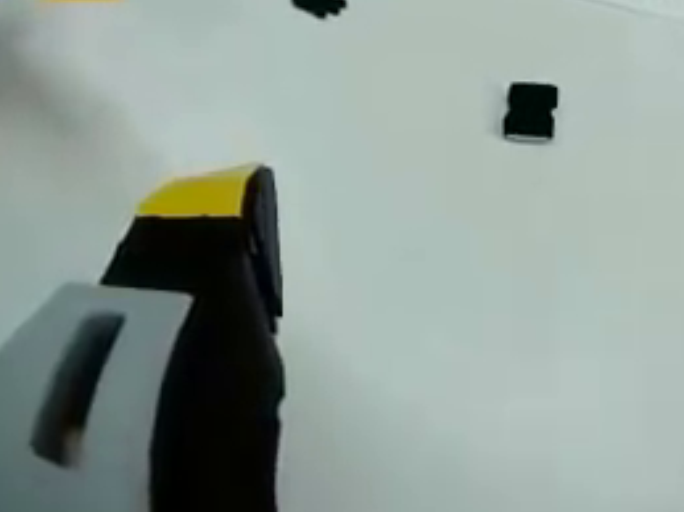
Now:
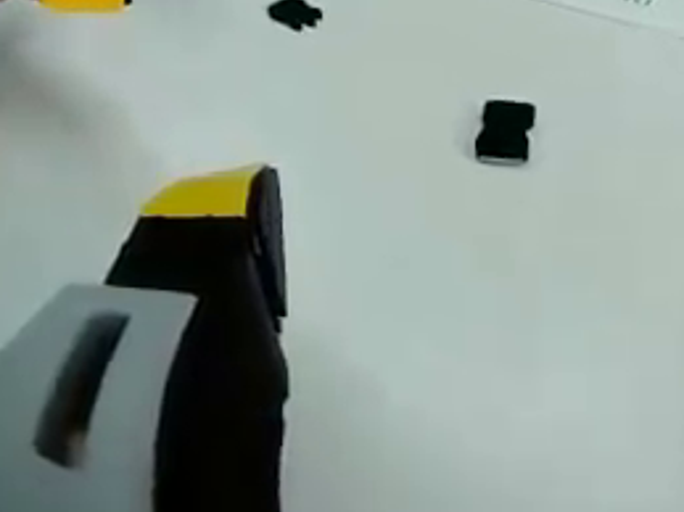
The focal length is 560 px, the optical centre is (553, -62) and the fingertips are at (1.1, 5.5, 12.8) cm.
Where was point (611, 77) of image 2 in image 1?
[627, 64]
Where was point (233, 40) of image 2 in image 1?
[242, 32]
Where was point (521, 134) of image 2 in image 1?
[546, 114]
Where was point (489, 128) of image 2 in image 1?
[514, 109]
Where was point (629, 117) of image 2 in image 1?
[645, 102]
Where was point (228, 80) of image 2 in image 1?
[236, 73]
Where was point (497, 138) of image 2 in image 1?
[522, 119]
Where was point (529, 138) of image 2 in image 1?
[554, 118]
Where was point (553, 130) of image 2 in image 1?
[572, 114]
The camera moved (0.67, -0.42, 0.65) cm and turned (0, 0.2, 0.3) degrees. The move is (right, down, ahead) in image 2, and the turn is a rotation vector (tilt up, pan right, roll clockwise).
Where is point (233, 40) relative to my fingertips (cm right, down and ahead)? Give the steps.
In image 1: (242, 32)
Lens distortion: too large to triangulate
Depth by eye: about 25.6 cm
Right of the camera: about -16.8 cm
Down from the camera: about 5.4 cm
Offset = (right, down, depth) - fingertips = (-16.8, 5.4, 25.6) - (1.1, 5.5, 12.8) = (-17.9, -0.1, 12.8) cm
Is that point where the fingertips would close? no
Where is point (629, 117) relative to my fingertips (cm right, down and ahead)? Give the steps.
In image 1: (645, 102)
Lens distortion: small
Corrected for the turn = (645, 102) rotated by (0, -0.2, -0.3) degrees = (644, 101)
Parallax in y = 101 - 117 = -16 px
Pixels from centre = 101 - (-62) = 163 px
Depth = (focal length * move down - pixels from centre * move ahead) / parallax = (560 * (-0.42) - 163 * 0.65) / (-16) = (-235.2 - 105.95) / (-16) = -341.15 / (-16) = 21.3 cm
Right of the camera: about 3.0 cm
Down from the camera: about 7.1 cm
Offset = (right, down, depth) - fingertips = (3.0, 7.1, 21.3) - (1.1, 5.5, 12.8) = (1.9, 1.6, 8.5) cm
Is that point where the fingertips would close? no
